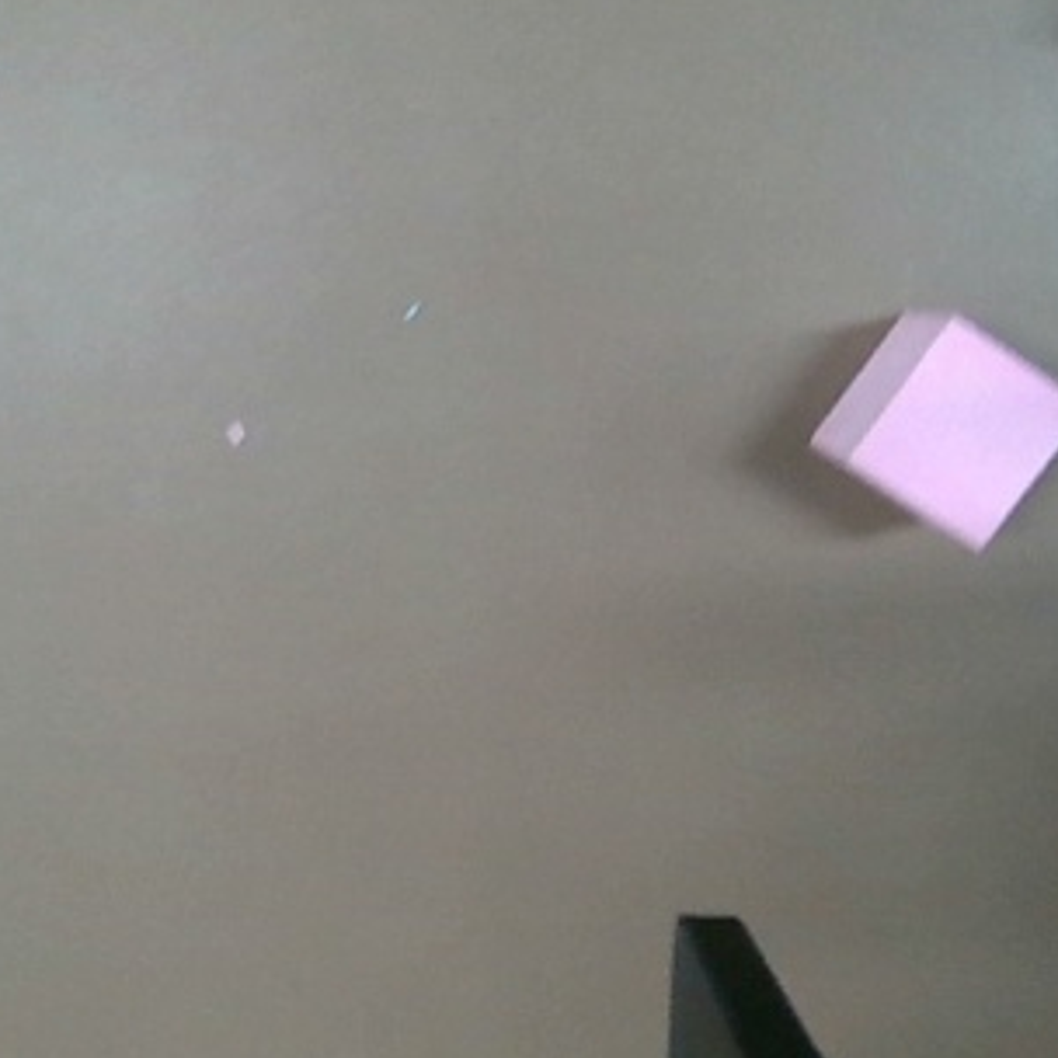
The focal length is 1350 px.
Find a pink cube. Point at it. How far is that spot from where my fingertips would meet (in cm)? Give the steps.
Where the fingertips would meet: at (277, 984), depth ≈ 16.4 cm
Pink cube: at (951, 422), depth ≈ 48.5 cm
Ahead = object depth − fingertip depth = 48.5 − 16.4 = 32.1 cm
Right of the fingertips ≈ 22.3 cm
Down from the fingertips ≈ -8.1 cm
Distance = √(ahead² + right² + down²) = √(32.1² + 22.3² + (-8.1)²) = 39.9 cm
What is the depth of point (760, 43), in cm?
53.0
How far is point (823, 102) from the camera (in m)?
0.531
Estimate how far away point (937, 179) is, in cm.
53.1
